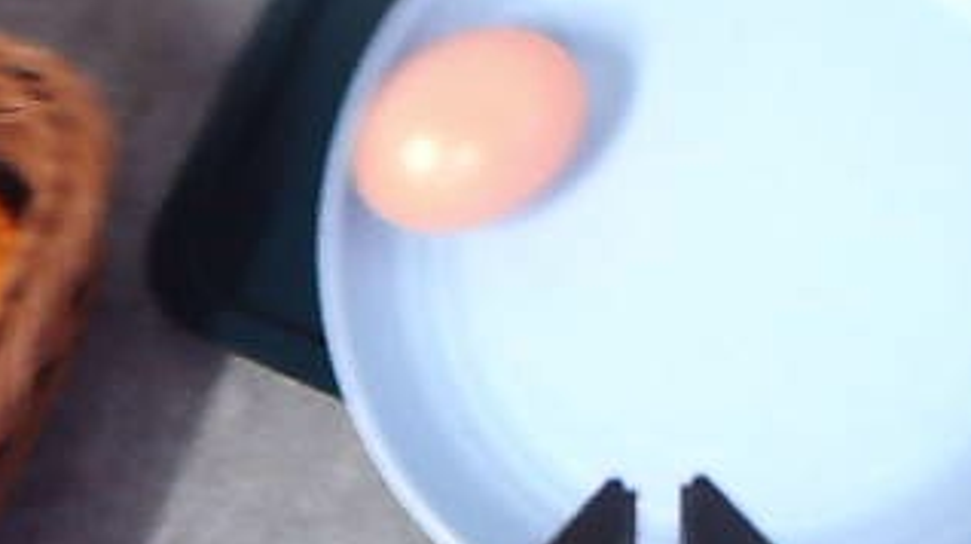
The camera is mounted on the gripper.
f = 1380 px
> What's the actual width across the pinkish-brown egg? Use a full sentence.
In reality, the pinkish-brown egg is 5.3 cm wide.
